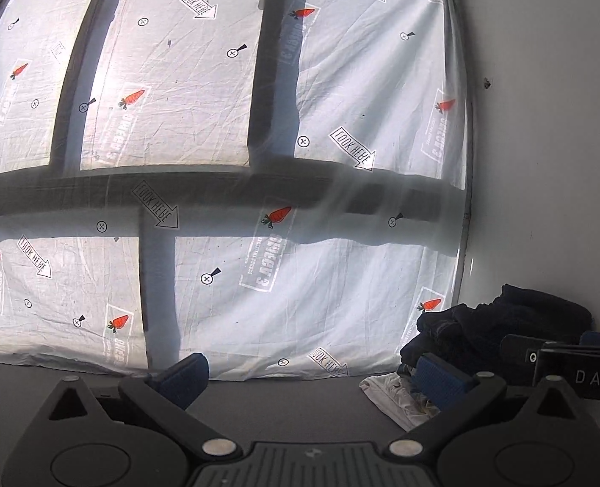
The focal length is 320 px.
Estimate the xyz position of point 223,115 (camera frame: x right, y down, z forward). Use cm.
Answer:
(-18.1, -30.7, 69.5)

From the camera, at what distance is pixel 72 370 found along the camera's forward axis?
0.653 meters

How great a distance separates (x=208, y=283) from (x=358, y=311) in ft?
1.280

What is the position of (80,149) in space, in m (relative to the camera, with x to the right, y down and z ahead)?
(-0.549, -0.253, 0.630)

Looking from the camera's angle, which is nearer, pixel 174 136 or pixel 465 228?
pixel 174 136

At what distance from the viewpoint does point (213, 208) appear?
70.2cm

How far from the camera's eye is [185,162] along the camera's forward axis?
68.7 cm

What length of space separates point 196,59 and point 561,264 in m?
0.961

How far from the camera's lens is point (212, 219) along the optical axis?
0.706m

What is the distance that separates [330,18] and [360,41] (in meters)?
0.107

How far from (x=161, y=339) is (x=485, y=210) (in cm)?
91.3

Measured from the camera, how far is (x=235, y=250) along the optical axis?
725 millimetres

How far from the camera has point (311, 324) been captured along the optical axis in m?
0.791

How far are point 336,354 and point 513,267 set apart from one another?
521mm

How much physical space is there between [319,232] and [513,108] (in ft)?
1.984

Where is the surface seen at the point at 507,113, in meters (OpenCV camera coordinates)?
(0.527, -0.357, 0.637)

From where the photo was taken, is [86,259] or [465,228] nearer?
[86,259]

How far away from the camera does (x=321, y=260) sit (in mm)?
765

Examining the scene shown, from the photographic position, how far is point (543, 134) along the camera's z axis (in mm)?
529

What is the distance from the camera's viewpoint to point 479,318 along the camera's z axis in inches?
20.43

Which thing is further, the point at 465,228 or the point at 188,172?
the point at 465,228
